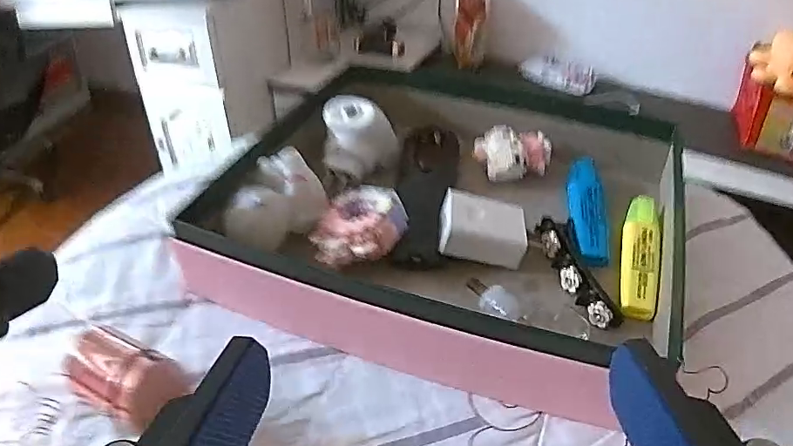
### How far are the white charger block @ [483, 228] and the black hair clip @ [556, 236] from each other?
~4.9 centimetres

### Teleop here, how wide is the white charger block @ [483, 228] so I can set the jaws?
~5.2 centimetres

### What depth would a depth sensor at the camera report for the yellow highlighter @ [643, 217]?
~33.4 centimetres

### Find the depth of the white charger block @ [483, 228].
~30.6 centimetres

